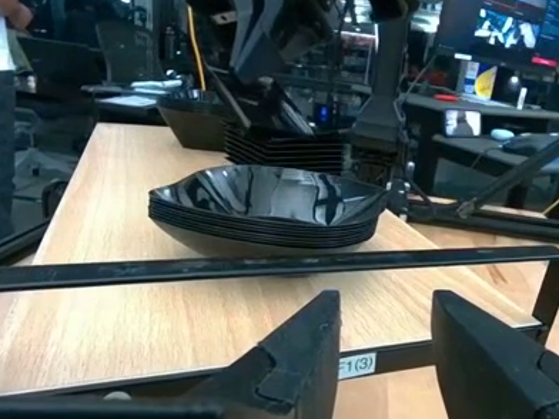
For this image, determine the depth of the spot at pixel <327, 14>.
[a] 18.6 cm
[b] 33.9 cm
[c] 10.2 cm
b
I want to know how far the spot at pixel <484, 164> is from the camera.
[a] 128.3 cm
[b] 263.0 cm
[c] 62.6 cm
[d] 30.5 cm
a
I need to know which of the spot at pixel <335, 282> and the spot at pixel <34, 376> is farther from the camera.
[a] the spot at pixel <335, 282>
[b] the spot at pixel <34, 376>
a
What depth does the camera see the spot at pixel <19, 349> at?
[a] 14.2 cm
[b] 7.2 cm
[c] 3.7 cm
a
